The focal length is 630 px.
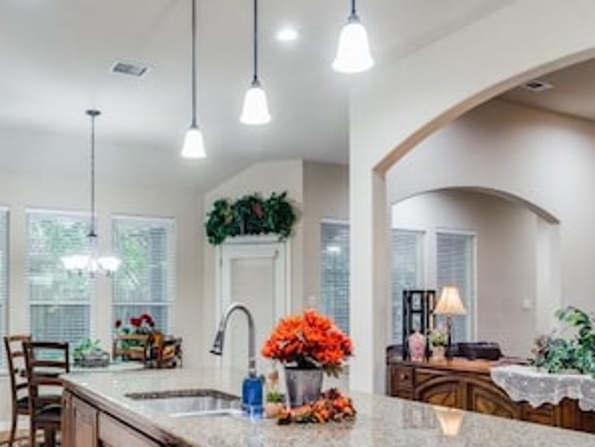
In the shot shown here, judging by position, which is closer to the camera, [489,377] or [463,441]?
[463,441]

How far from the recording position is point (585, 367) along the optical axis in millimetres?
4249

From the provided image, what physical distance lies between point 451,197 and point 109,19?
5.47 m

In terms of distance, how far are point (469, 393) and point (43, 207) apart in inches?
191

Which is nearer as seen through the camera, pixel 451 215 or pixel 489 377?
pixel 489 377

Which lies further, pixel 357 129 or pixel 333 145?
pixel 333 145

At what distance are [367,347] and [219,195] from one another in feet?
12.1

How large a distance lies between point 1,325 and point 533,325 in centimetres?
658

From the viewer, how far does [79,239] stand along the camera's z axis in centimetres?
717

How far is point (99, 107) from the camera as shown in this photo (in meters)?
5.61

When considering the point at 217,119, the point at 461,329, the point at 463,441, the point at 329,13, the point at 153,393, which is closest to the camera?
the point at 463,441

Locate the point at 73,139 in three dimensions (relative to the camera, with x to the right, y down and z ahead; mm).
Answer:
(-2339, -859, 6521)

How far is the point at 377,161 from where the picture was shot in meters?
4.80

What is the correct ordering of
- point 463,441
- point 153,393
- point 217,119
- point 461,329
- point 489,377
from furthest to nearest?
point 461,329 → point 217,119 → point 489,377 → point 153,393 → point 463,441

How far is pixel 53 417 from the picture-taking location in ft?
15.3

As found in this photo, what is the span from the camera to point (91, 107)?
5.61m

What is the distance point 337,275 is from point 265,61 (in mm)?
3220

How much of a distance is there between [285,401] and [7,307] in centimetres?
541

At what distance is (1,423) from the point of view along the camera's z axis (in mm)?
6305

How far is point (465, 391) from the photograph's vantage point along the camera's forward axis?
16.4 ft

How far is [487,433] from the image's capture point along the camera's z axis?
1.94 meters

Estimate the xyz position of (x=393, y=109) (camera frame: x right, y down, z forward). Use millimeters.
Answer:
(668, -794, 4750)

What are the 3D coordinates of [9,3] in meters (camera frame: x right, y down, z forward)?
(-1.69, -1.27, 3.73)
